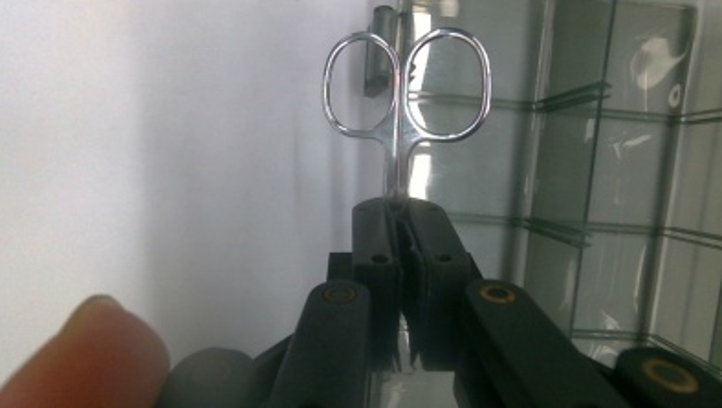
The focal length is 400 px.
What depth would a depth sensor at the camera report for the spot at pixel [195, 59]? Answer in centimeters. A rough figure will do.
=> 16
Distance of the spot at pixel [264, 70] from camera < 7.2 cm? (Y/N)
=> N.
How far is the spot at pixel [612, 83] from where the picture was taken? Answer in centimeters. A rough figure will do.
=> 16
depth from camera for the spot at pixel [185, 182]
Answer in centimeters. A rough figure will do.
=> 16
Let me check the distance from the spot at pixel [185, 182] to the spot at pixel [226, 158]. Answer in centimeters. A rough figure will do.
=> 2
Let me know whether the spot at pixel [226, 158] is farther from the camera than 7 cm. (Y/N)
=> Y.
